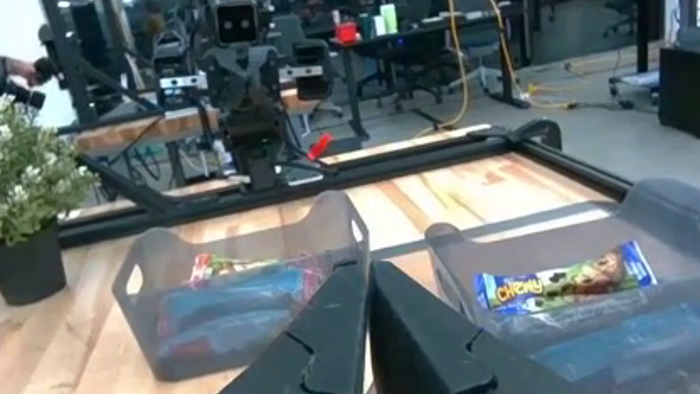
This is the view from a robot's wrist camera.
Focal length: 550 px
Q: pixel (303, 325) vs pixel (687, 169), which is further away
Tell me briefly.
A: I think pixel (687, 169).
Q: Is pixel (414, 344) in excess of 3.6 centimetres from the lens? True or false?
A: true
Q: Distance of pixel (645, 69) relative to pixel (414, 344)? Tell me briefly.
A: The distance is about 506.6 centimetres.
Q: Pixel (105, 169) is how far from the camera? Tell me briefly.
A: Maybe 70.5 centimetres.
